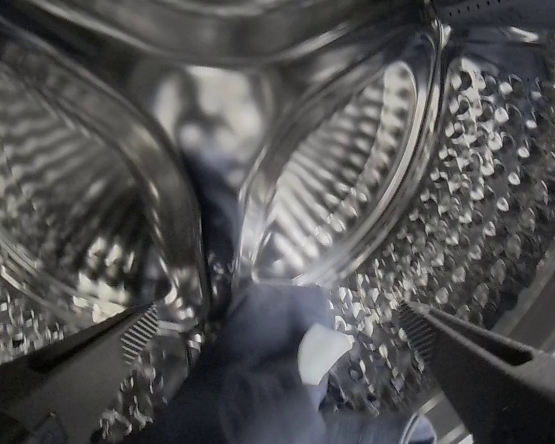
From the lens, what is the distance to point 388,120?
273 mm

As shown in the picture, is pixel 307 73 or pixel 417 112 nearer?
pixel 307 73

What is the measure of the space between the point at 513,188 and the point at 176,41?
11.88 inches

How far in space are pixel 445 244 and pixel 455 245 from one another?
0.45 inches

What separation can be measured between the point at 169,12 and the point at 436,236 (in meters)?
0.318

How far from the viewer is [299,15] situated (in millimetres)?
157

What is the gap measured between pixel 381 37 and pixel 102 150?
254mm

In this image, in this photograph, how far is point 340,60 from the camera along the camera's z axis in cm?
18.4

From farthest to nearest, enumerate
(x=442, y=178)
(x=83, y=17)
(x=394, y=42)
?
(x=442, y=178)
(x=394, y=42)
(x=83, y=17)

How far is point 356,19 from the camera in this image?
0.178m

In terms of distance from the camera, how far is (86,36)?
11.8 cm

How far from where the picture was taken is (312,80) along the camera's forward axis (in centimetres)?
17.9

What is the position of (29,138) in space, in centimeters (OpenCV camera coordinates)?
(-18.9, -5.5, 14.7)

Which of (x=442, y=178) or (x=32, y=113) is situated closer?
(x=32, y=113)

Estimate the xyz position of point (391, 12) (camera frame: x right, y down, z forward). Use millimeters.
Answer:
(110, -192, 187)

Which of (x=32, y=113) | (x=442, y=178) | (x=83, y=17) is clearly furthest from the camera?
(x=442, y=178)

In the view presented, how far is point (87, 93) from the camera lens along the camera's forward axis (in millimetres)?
136

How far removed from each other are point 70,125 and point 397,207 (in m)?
0.347

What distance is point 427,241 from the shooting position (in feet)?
0.910

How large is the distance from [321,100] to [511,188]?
195 millimetres

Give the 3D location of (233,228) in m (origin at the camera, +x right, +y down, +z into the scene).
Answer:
(-0.035, 0.005, 0.214)

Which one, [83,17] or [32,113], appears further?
[32,113]

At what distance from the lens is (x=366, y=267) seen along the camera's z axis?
32.5cm
